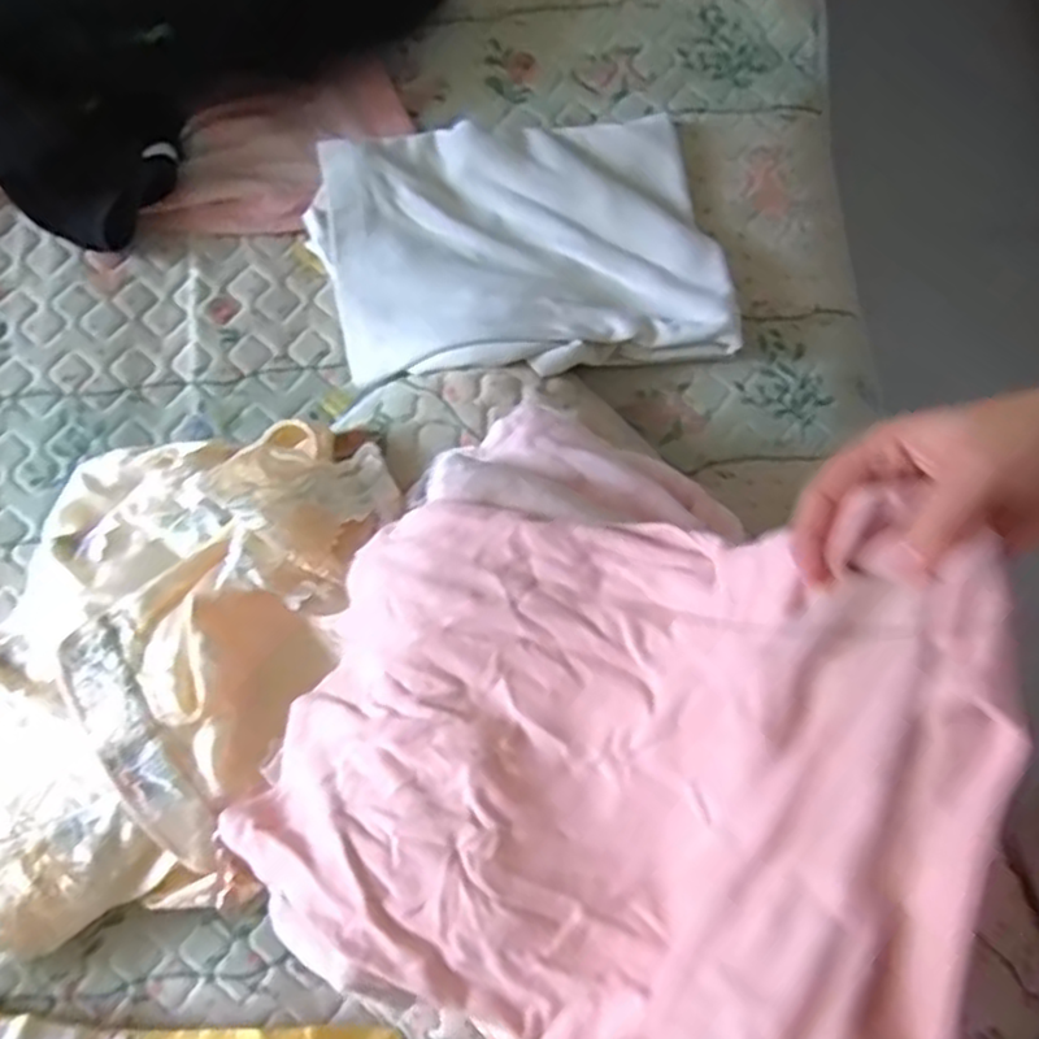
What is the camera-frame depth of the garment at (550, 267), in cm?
72.6
